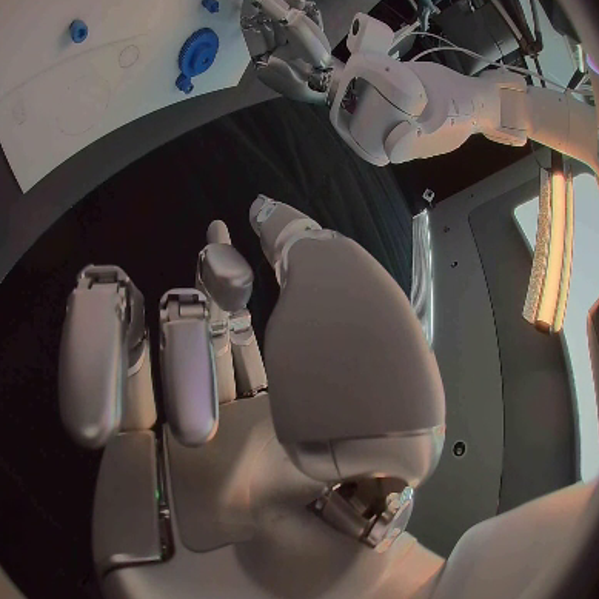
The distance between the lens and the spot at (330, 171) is 119 cm.
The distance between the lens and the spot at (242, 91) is 37 cm.
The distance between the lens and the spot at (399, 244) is 210 cm.
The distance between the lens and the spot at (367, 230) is 147 cm.
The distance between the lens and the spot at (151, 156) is 27 cm.
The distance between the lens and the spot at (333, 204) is 115 cm.
